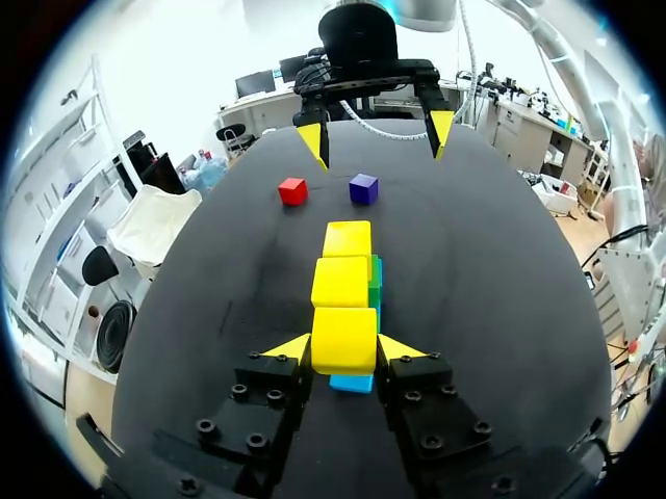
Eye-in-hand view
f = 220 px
**Question:** Tell me if the purple cube located at [364, 186] is wider than 0.094 m.
Options: Yes | No
**Answer:** No

**Question:** Is the red cube located at [292, 189] nearer the camera than the end yellow cube located at [348, 238], or is it the reverse?
Options: the end yellow cube | the red cube
**Answer:** the end yellow cube

**Question:** How far does the purple cube located at [364, 186] lie from the point of view of this shot?
Options: 0.19 m | 0.41 m | 0.28 m | 0.59 m
**Answer:** 0.28 m

